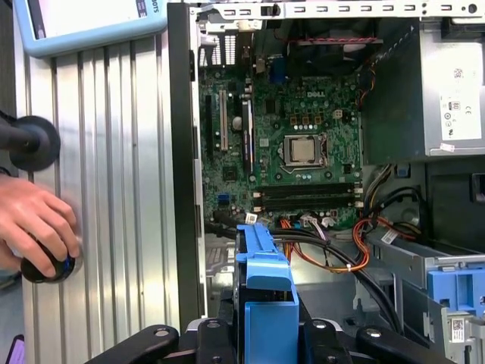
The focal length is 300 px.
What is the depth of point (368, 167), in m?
0.462
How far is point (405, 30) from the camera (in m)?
0.327
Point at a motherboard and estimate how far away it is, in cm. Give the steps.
Location: (280, 145)
Edges: (280, 82), (280, 215)
Size in the image = 215 − 82 = 133 px
Actual size ≈ 19.8 cm
Depth = focal length × actual size / size in the image = 300 × 19.8 / 133 = 44.7 cm
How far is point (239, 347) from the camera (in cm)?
11.4
